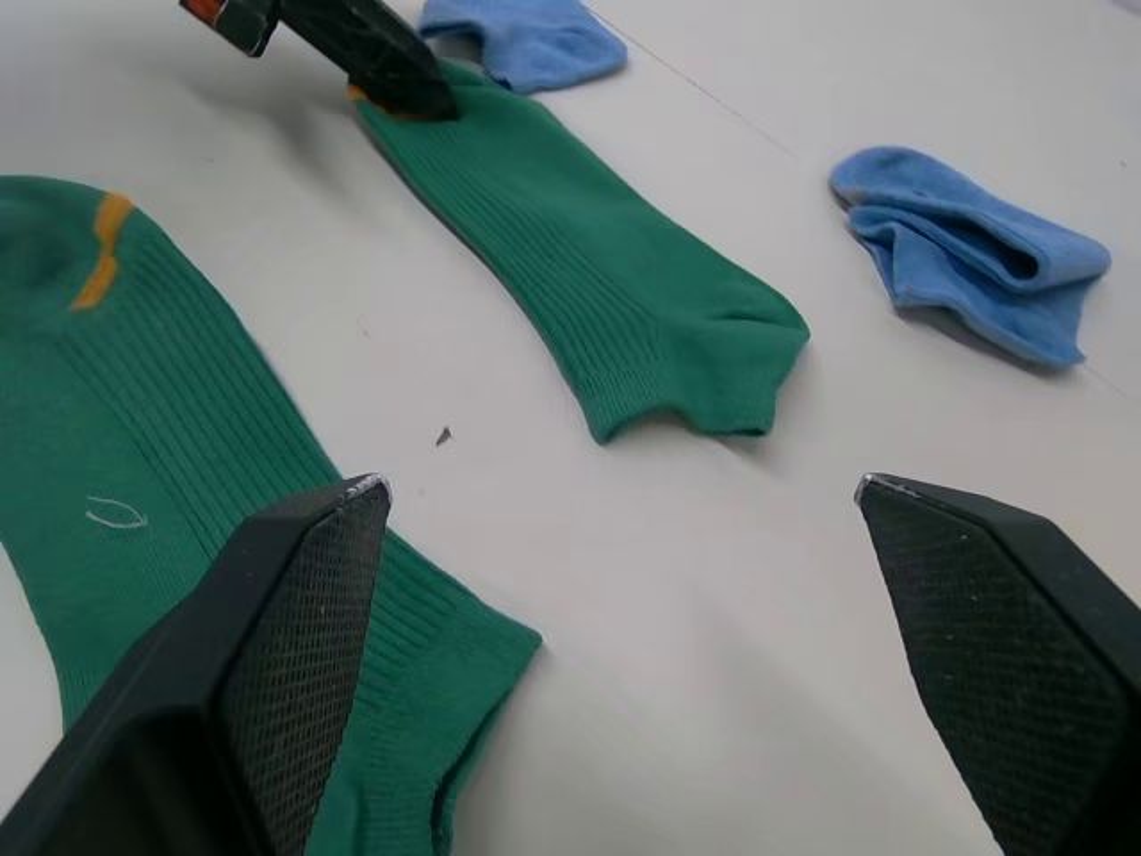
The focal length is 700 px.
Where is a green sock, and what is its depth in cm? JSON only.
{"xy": [651, 321], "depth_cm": 24.3}
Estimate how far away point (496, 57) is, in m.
0.321
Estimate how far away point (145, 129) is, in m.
0.264
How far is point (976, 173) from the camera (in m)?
0.350
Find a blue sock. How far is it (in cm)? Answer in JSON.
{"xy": [949, 245], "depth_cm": 27.6}
